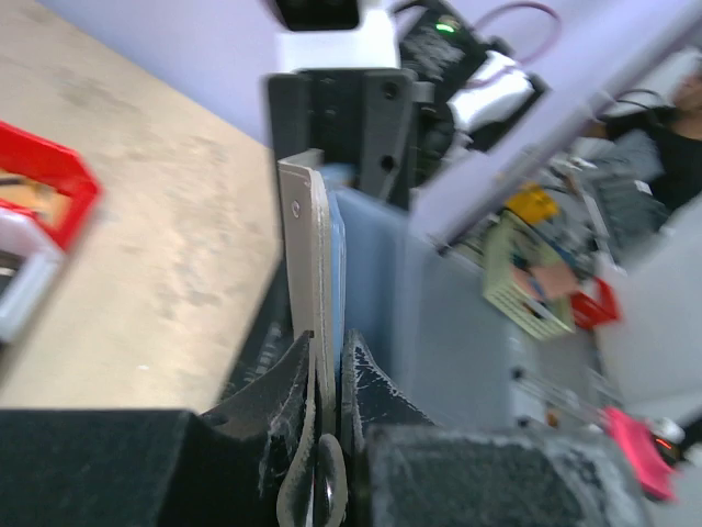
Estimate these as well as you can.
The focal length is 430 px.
The z-distance from the camera to the point at (65, 387) is forty-six centimetres.
Of the point at (539, 356) and the point at (228, 272), nearest the camera position is the point at (228, 272).
From where the picture was taken, the point at (131, 109) is about seventy-three centimetres away.
The depth of the point at (607, 224) is sixty-eight centimetres.
The z-distance from the camera to the point at (451, 408) is seventy-five centimetres.
